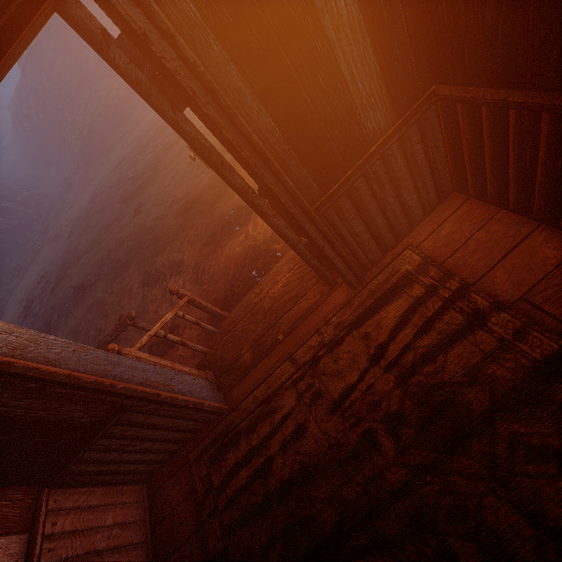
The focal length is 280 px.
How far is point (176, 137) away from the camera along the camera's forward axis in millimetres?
11727

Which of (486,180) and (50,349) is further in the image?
(486,180)

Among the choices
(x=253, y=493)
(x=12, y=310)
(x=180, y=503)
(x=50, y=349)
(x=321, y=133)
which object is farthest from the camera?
(x=12, y=310)

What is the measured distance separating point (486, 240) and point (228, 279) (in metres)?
3.89

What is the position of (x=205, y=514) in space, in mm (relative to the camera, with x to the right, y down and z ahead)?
(-580, 1781, 2146)

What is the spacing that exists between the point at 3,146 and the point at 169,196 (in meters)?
47.6

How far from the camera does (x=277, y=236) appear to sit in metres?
4.80

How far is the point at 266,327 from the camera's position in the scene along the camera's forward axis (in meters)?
2.63

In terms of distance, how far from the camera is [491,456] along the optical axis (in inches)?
55.3

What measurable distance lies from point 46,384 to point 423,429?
2126 mm

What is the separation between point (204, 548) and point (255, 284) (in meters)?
3.14

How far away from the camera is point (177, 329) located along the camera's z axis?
520cm

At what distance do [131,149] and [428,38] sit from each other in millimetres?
18719

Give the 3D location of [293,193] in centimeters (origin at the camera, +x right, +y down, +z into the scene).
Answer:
(7, -48, 155)

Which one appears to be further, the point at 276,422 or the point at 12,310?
the point at 12,310

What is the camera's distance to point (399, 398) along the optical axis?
5.77 feet

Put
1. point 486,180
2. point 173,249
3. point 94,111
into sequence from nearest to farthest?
point 486,180
point 173,249
point 94,111

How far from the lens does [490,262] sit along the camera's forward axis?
1.85 meters

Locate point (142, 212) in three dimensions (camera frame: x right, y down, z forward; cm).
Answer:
(-476, -237, 966)

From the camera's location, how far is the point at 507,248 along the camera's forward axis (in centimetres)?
183

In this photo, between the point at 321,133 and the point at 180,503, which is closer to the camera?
the point at 321,133

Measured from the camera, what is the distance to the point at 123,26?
3.07 feet

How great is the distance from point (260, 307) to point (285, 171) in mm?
1538
